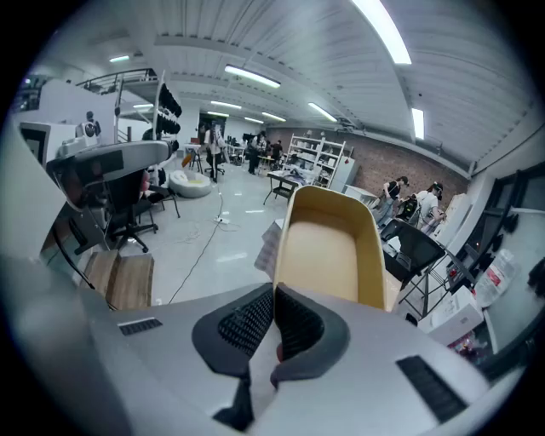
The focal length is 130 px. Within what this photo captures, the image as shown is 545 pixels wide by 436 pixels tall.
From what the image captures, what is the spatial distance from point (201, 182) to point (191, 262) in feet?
7.050

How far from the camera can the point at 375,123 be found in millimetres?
3291

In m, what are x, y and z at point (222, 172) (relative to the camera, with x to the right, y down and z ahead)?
(-2.034, -1.868, 4.594)

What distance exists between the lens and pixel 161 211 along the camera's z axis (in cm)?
194.5

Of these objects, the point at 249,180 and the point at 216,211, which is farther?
the point at 249,180

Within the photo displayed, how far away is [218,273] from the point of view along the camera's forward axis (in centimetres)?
134.4

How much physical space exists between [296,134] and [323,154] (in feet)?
8.068

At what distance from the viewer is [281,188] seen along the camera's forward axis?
123.23 inches

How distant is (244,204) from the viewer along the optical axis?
2.873m

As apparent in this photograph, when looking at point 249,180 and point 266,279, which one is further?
point 249,180

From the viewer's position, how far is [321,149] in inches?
213.82

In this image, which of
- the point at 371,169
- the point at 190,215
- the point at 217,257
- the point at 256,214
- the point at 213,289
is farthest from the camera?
the point at 371,169

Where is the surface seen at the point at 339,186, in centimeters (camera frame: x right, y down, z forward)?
(264.9, -141.6, 496.1)

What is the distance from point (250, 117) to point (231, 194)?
695.0 cm

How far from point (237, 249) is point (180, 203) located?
5.721 ft

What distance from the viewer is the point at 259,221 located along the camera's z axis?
2439mm

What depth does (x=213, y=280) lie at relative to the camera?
1.258 m

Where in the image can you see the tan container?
[328, 248]
